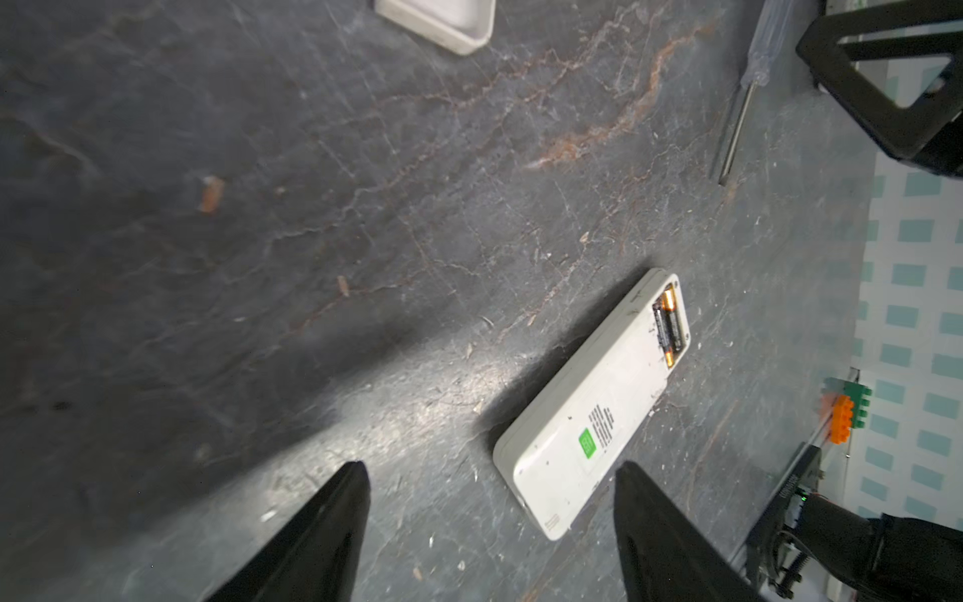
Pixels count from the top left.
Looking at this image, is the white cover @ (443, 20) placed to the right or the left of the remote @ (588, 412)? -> left
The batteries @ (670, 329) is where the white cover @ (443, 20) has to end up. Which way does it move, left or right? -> right
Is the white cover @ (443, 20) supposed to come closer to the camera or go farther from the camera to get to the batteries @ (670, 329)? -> farther
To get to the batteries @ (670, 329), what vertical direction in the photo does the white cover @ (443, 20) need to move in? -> down
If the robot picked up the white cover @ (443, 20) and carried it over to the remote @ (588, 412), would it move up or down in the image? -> down
